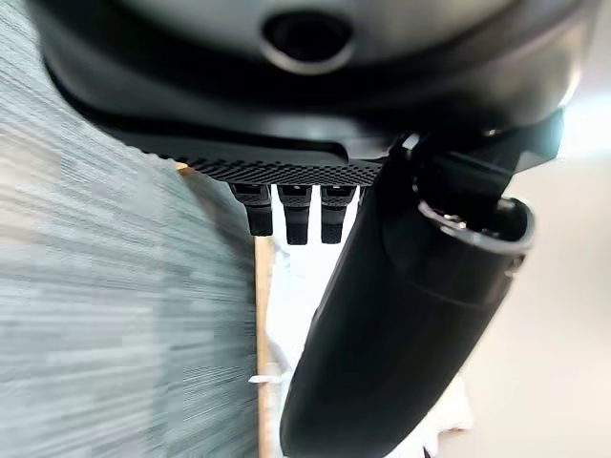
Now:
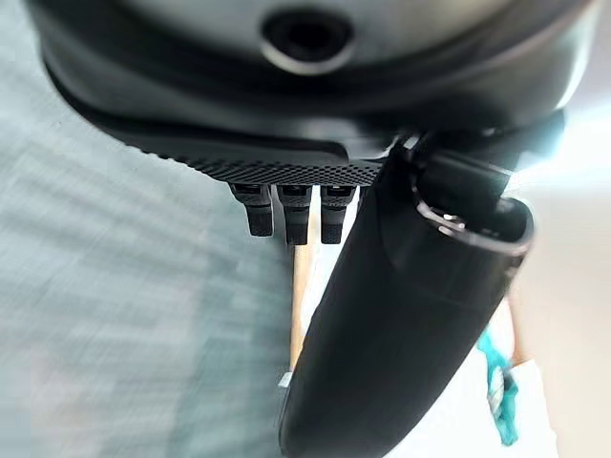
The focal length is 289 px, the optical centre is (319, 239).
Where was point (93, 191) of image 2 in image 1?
[39, 217]
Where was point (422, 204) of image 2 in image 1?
on the gripper
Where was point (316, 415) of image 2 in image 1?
on the gripper
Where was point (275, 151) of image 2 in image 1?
on the gripper
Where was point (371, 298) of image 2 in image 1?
on the gripper
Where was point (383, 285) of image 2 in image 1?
on the gripper
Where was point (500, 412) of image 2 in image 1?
hidden
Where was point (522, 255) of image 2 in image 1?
on the gripper
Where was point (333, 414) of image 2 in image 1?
on the gripper
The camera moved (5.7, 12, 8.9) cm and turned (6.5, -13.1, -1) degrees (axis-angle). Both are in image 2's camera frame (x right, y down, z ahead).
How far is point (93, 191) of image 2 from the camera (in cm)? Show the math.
Match in image 1: (39, 217)
Lens distortion: small
Without the rotation = (39, 217) rotated by (-6.5, 13.1, 1) degrees = (146, 247)
Disparity in y = 247 - 191 = 56 px
Pixels from centre = 247 - 239 = 8 px
Depth = (focal length × move down - pixels from centre × move ahead) / disparity = (289 × 12 - 8 × 8.9) / 56 = (3468 - 71.2) / 56 = 3396.8 / 56 = 60.7 cm
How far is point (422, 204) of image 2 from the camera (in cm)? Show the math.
Match in image 1: it moves with the camera, so can't triangulate
Estimated depth ≈ 5.8 cm
